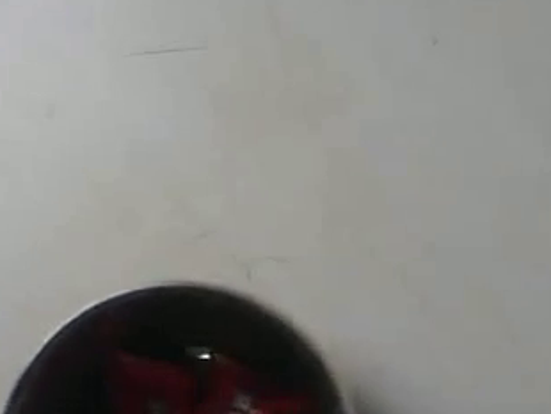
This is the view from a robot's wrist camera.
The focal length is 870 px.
1. Estimate the camera's range to the cup at pixel (x=311, y=372). A rough figure will do. Use a full sentence.
Measured from the camera, the cup at pixel (x=311, y=372) is 0.17 meters away.
2. Estimate the camera's range to pixel (x=70, y=98). A rough figure will do. Use a full sentence.
Measured from the camera, pixel (x=70, y=98) is 0.25 meters away.
3. Estimate the camera's range to pixel (x=189, y=358). A rough figure will do. Use a full sentence.
Measured from the camera, pixel (x=189, y=358) is 0.21 meters away.
4. Estimate the camera's range to pixel (x=0, y=95). A rough figure will do. Use a full sentence.
Measured from the camera, pixel (x=0, y=95) is 0.25 meters away.
5. Estimate the camera's range to pixel (x=384, y=191). A rough figure will do. Use a full sentence.
Measured from the camera, pixel (x=384, y=191) is 0.25 meters away.
6. Estimate the camera's range to pixel (x=22, y=406). A rough figure will do. Use a full sentence.
Measured from the camera, pixel (x=22, y=406) is 0.16 meters away.
7. How far apart, point to point, are pixel (x=189, y=358) and the cup at pixel (x=311, y=372)? A rough figure will do. Use a full sentence.
The straight-line distance between pixel (x=189, y=358) and the cup at pixel (x=311, y=372) is 0.05 meters.
